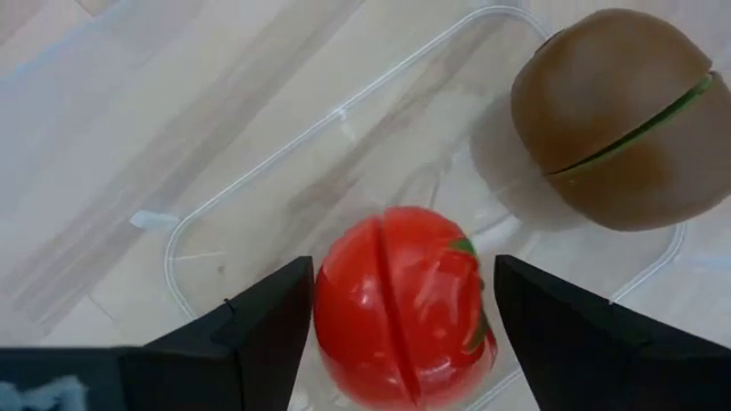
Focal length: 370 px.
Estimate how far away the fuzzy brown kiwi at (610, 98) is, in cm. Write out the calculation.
Real size ≈ 6.5 cm
Opposite edges: (561, 31), (696, 215)
Size in the image = √((696 - 561)² + (215 - 31)²) = 228 px
Distance from the camera = focal length · real size / size in the image = 370 · 6.5 / 228 = 10.5 cm
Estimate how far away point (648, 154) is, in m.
0.098
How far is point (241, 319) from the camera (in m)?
0.066
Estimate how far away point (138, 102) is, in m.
0.139
